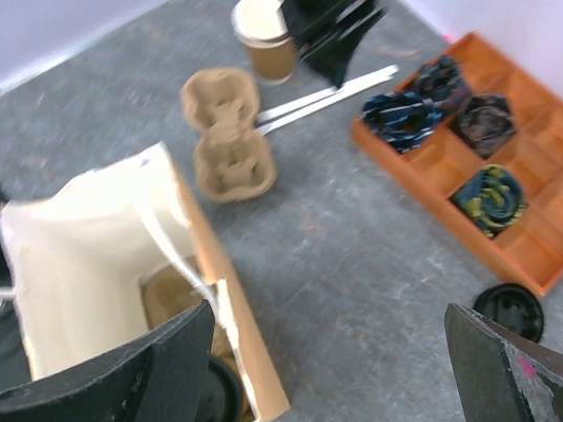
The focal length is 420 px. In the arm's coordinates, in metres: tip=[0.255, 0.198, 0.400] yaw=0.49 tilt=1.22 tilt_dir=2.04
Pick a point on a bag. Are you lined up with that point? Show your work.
Bag: at (246, 361)
Going straight down, the gripper lands at: (315, 382)
Error right in the picture ≈ -0.049 m
Error up in the picture ≈ -0.001 m
Picture right, in the arm's axes = (cos(yaw), sin(yaw)) = (cos(0.49), sin(0.49)) = (0.882, 0.471)
Picture up, in the arm's axes = (-sin(yaw), cos(yaw)) = (-0.471, 0.882)
Move = error right · picture right + error up · picture up = -0.049 · (0.882, 0.471) + (-0.001) · (-0.471, 0.882) = (-0.043, -0.024) m
Goal = tip + move = (0.255, 0.198) + (-0.043, -0.024) = (0.212, 0.174) m
Length of the move = √((-0.043)² + (-0.024)²) = 0.049 m
Lined up (within 0.02 m)? 0.049 ≥ 0.02, so no
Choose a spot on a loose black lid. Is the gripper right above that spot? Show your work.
Loose black lid: at (509, 311)
Going straight down, the gripper lands at: (315, 382)
Error right in the picture ≈ 0.249 m
Error up in the picture ≈ 0.085 m
Picture right, in the arm's axes = (cos(yaw), sin(yaw)) = (cos(0.49), sin(0.49)) = (0.882, 0.471)
Picture up, in the arm's axes = (-sin(yaw), cos(yaw)) = (-0.471, 0.882)
Move = error right · picture right + error up · picture up = 0.249 · (0.882, 0.471) + 0.085 · (-0.471, 0.882) = (0.180, 0.192) m
Goal = tip + move = (0.255, 0.198) + (0.180, 0.192) = (0.435, 0.390) m
Length of the move = √(0.180² + 0.192²) = 0.263 m
Lined up (within 0.02 m)? 0.263 ≥ 0.02, so no
